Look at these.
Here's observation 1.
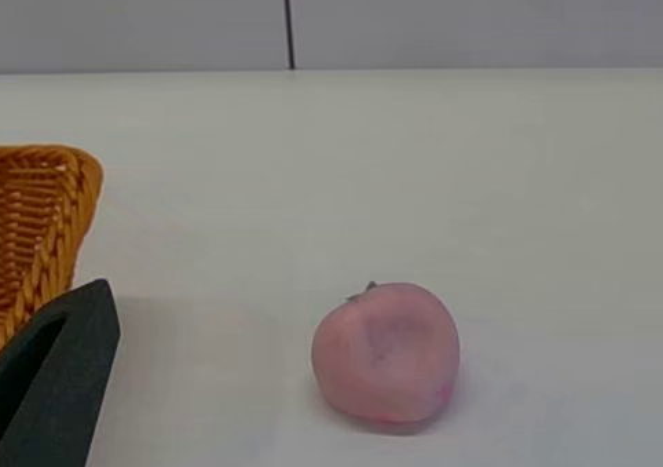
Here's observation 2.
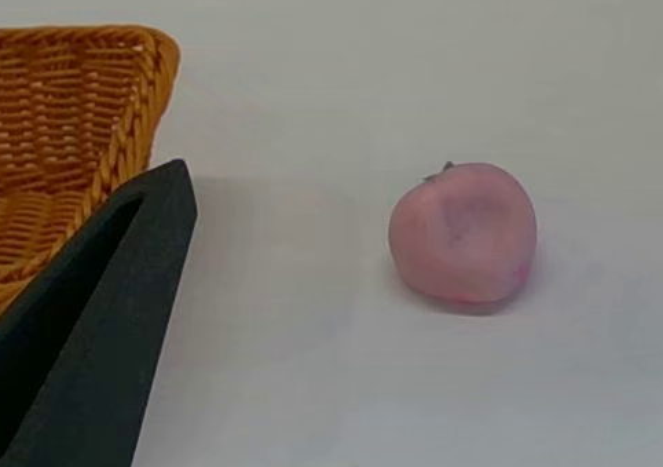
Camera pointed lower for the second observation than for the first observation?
yes
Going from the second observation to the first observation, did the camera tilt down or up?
up
